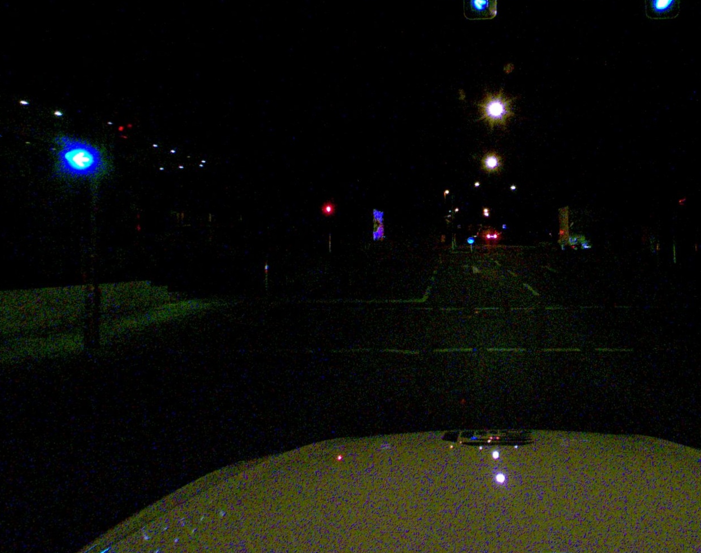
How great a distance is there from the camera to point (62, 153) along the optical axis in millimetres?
8874

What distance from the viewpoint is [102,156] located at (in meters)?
8.51

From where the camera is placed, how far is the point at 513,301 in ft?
38.3

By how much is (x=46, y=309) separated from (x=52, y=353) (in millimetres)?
2047

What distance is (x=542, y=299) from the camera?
455 inches

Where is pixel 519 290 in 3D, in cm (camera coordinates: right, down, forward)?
(439, 42, 1355)

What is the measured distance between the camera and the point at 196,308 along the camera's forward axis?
471 inches

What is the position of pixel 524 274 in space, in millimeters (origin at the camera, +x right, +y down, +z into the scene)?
(6157, 6, 18456)

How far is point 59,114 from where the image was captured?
8507mm

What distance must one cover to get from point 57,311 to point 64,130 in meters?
2.80

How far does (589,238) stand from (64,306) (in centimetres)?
2595

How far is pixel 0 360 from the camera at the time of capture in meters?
7.67

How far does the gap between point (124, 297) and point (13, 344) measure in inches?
111

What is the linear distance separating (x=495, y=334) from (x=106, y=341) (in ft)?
17.9

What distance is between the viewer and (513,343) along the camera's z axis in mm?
7291

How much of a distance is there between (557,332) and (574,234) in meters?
23.4

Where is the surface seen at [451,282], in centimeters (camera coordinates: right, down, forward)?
(314, 23, 1634)

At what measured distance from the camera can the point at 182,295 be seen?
13.1m
